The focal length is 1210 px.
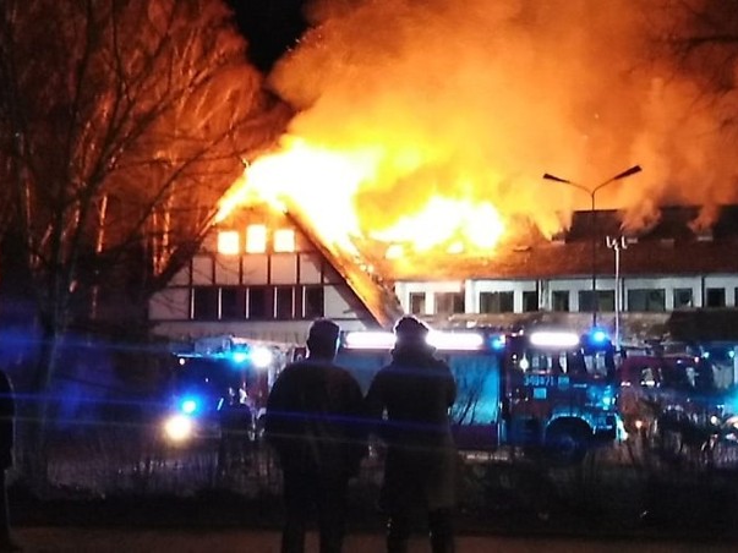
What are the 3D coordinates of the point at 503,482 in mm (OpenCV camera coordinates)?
(1399, 2143, 12490)

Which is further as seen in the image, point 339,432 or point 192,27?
point 192,27

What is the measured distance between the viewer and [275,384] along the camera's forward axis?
8121 millimetres

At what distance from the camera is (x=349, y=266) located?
40861 millimetres

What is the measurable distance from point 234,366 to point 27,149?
32.1ft

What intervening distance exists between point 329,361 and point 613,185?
141 ft

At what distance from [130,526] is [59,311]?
4455mm

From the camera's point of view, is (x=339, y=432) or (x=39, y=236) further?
(x=39, y=236)

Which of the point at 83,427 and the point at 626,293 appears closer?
the point at 83,427

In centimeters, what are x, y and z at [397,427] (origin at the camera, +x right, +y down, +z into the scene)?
(19, 100, 795)

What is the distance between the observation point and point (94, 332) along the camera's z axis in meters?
32.1

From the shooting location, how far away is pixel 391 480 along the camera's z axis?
7.99m

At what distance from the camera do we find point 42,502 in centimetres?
1293

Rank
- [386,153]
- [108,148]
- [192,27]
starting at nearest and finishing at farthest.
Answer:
[108,148], [192,27], [386,153]

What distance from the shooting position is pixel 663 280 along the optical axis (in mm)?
47773

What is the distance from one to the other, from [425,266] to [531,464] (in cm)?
3446

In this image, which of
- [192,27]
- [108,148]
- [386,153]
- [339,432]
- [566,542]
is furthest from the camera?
[386,153]

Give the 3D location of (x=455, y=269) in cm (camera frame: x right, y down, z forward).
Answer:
(339, -26, 4694)

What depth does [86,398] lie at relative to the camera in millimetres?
26561

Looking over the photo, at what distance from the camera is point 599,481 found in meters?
12.1

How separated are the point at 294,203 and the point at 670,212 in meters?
18.0

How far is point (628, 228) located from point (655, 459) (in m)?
38.5

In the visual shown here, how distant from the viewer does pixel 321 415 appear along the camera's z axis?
7.84m
